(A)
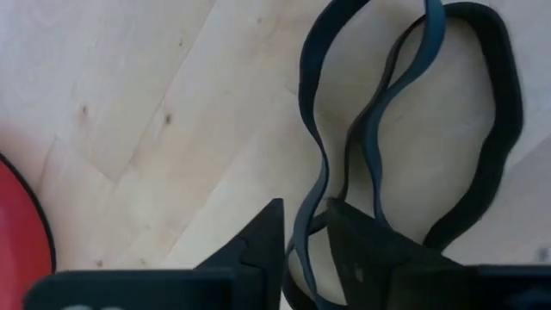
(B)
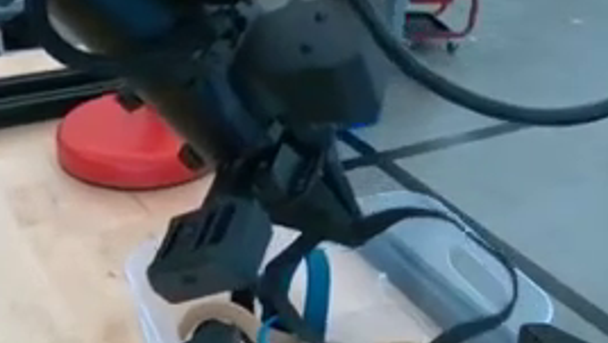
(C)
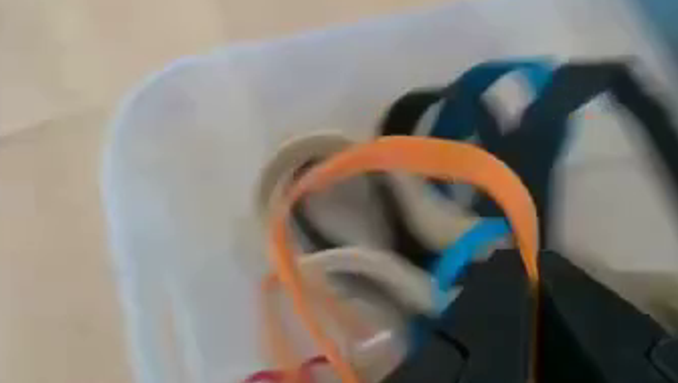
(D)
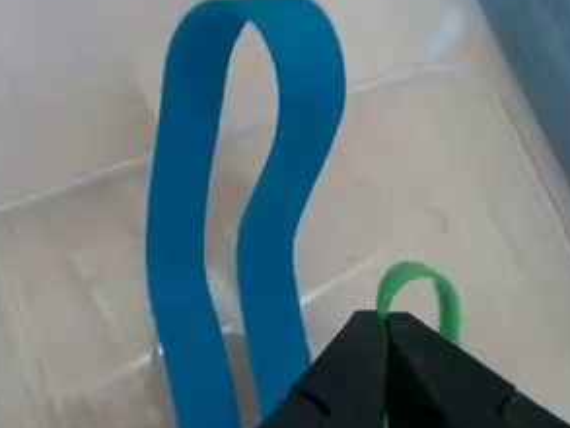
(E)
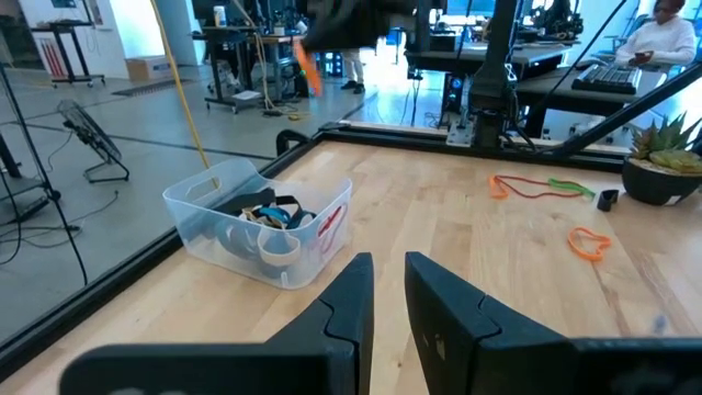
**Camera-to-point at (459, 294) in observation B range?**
0.442m

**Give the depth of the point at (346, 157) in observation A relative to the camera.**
0.120m

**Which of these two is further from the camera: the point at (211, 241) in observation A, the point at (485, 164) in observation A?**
the point at (211, 241) in observation A

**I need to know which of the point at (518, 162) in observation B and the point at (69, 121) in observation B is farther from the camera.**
the point at (518, 162) in observation B

